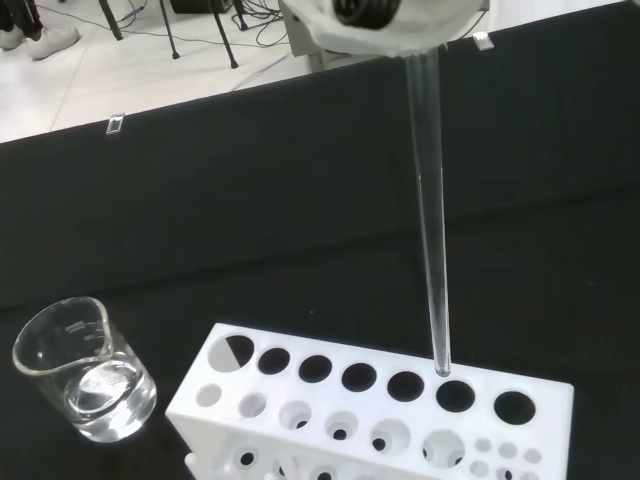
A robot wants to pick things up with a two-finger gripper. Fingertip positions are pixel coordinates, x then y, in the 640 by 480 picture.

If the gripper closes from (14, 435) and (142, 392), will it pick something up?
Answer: No

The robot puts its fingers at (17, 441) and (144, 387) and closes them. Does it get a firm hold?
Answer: No

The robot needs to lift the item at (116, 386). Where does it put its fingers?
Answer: [[21, 399], [131, 319]]

